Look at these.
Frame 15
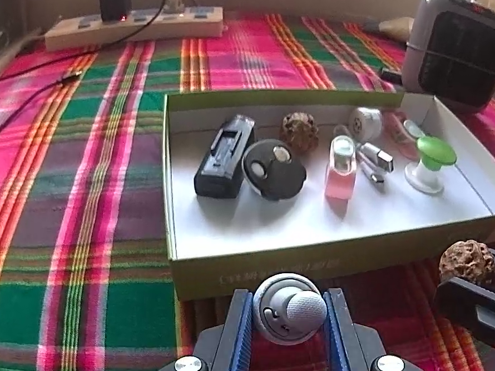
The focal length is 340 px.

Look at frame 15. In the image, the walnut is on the right.
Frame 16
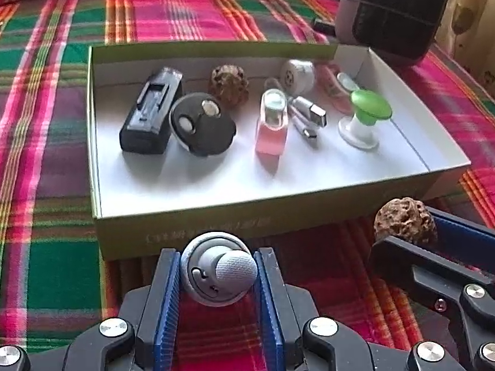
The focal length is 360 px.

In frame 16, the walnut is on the right.
